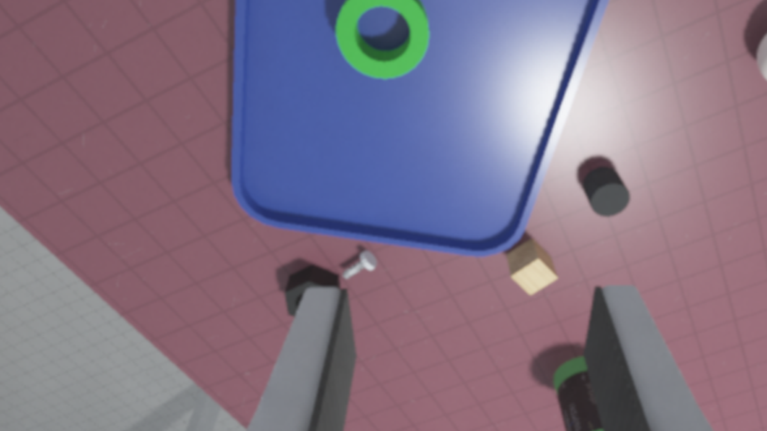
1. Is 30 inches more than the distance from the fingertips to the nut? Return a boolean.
true
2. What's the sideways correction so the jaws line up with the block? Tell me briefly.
It's 2.2 inches to the right.
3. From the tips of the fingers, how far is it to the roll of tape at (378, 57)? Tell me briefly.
9.5 inches.
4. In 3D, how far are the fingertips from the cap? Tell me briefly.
My estimate: 11.2 inches.
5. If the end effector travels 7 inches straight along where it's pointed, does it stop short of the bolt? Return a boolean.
true
